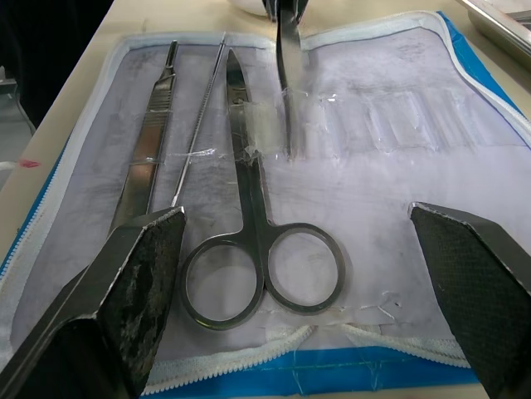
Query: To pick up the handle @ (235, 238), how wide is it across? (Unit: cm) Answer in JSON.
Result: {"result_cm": 2.4}
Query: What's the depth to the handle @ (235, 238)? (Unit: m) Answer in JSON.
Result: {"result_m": 0.100}
